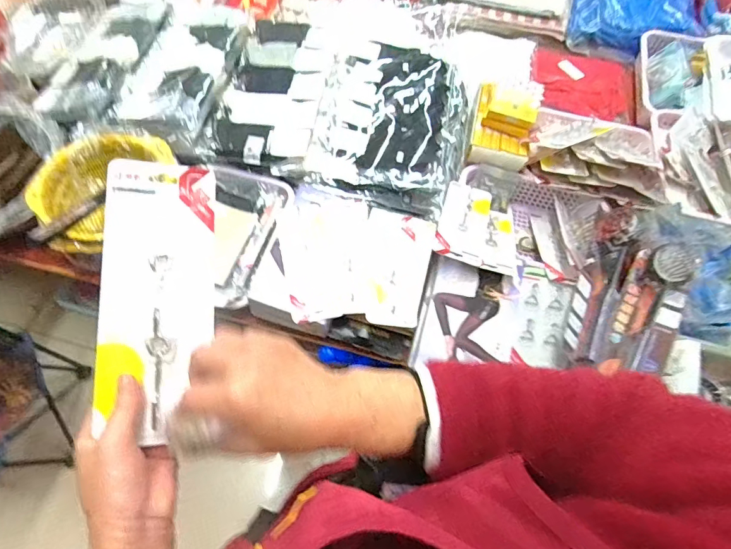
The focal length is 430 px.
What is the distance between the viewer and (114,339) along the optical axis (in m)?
0.34

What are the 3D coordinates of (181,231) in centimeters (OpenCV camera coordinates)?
(-16.5, -3.8, 37.0)

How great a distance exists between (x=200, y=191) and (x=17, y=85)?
1046 millimetres

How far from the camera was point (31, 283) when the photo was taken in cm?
123.9

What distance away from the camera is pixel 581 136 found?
102.7 cm

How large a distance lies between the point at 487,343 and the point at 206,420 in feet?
1.90

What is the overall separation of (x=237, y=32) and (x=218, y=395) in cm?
108.1

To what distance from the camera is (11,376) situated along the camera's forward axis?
3.166ft

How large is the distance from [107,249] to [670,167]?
1163 millimetres

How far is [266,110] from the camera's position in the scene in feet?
3.14

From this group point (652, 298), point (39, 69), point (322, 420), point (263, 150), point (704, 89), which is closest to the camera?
point (322, 420)

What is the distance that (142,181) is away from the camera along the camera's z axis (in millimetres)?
364

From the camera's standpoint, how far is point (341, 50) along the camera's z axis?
41.28 inches

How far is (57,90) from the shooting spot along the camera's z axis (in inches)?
37.01

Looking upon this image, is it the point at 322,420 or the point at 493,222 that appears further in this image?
the point at 493,222

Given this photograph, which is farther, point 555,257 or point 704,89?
point 704,89

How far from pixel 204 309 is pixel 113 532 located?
0.565ft

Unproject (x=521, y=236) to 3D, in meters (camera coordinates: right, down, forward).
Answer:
(0.347, -0.085, 1.012)

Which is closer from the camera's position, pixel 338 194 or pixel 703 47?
pixel 338 194

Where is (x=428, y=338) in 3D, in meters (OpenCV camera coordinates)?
(0.108, 0.113, 0.779)

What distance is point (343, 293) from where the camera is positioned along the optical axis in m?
0.79

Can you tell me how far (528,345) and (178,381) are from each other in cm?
68.2

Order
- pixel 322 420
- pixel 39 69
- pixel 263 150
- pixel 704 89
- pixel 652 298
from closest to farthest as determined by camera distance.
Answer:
pixel 322 420 → pixel 652 298 → pixel 263 150 → pixel 39 69 → pixel 704 89
